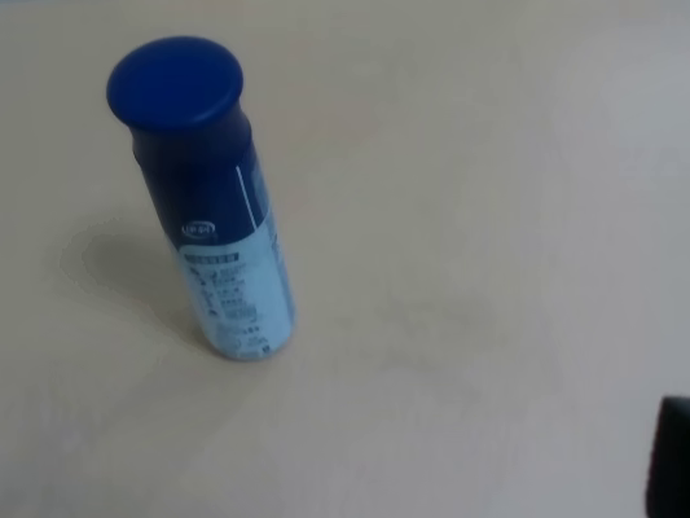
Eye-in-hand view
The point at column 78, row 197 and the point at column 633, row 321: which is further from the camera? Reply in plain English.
From the camera's viewpoint, the farther of the point at column 78, row 197 and the point at column 633, row 321 is the point at column 78, row 197.

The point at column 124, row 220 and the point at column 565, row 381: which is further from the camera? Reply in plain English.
From the camera's viewpoint, the farther of the point at column 124, row 220 and the point at column 565, row 381 is the point at column 124, row 220.

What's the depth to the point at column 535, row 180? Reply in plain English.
The distance from the camera to the point at column 535, row 180 is 19.3in.

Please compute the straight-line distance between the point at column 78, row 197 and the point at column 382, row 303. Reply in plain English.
In the real scene, the point at column 78, row 197 and the point at column 382, row 303 are separated by 8.0in, point to point.

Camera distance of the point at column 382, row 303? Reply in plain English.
The range from the camera to the point at column 382, row 303 is 17.4in.

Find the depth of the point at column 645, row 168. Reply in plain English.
The camera is separated from the point at column 645, row 168 by 19.3in.

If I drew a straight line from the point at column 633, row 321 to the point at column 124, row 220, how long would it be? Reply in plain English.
The distance separating the point at column 633, row 321 and the point at column 124, row 220 is roughly 11.8in.

